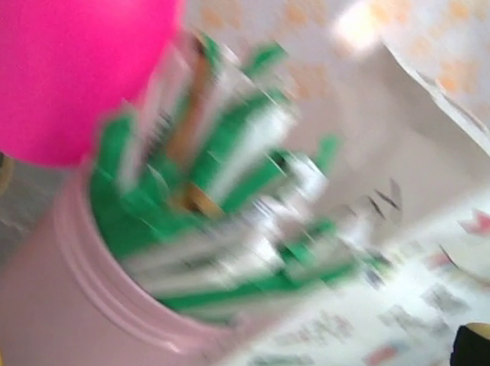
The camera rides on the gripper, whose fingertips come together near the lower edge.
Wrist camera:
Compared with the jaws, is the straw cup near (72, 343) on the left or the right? left
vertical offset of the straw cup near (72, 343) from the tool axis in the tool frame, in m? 0.08 m down
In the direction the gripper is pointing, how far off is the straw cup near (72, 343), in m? 0.08 m
